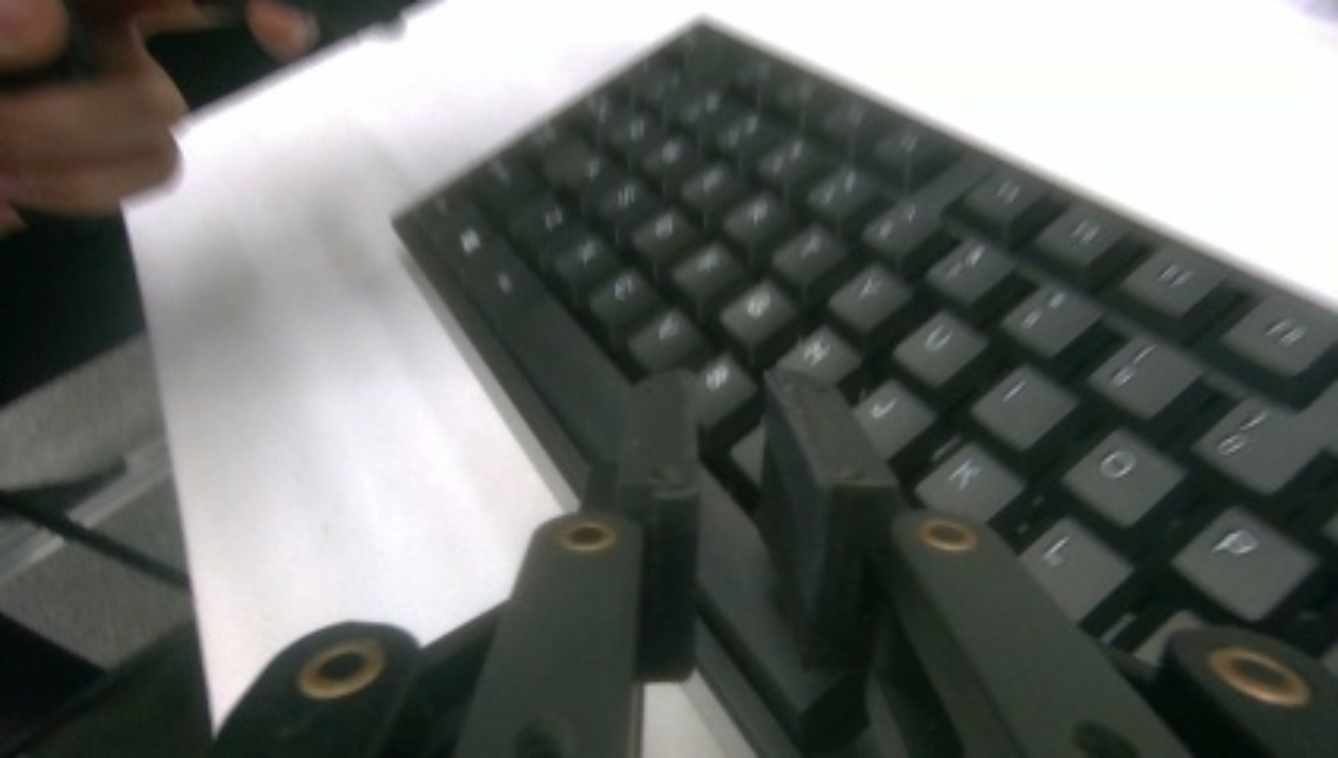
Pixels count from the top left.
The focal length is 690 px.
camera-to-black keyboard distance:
4.5 inches
